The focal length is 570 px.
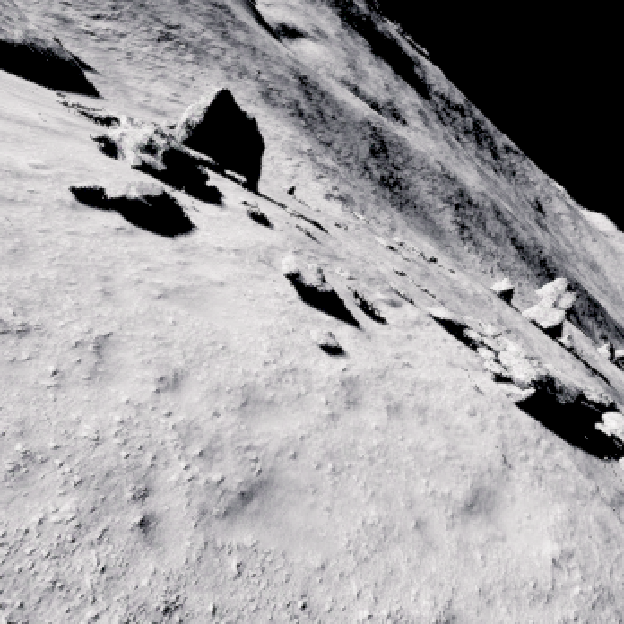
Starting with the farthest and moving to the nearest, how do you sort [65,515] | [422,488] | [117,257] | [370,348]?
1. [370,348]
2. [117,257]
3. [422,488]
4. [65,515]

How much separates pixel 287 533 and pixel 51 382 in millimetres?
3444

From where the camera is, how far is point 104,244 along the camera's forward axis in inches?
392

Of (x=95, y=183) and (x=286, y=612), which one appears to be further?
(x=95, y=183)

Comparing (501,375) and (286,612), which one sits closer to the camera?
(286,612)

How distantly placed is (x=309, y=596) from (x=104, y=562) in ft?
7.82

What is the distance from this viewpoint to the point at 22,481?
220 inches

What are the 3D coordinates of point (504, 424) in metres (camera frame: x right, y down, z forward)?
(3.82, 2.28, 11.75)

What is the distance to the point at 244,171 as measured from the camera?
2058cm

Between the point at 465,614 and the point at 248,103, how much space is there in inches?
2118

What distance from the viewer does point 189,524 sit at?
6.22m

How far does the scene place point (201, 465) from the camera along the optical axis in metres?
6.94

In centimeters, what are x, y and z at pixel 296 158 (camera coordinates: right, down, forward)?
(-144, -1235, 4743)

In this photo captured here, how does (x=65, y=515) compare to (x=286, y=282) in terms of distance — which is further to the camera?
(x=286, y=282)

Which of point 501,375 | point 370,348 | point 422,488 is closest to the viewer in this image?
point 422,488

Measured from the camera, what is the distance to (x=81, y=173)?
1184 centimetres

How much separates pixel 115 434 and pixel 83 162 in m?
7.83

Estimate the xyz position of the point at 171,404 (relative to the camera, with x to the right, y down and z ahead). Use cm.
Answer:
(-191, 125, 751)

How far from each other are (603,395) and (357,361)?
8.00 metres

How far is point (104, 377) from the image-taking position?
729cm

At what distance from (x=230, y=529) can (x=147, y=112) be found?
32.1 metres

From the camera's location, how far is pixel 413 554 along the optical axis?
783cm

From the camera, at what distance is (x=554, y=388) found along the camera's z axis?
42.3 feet
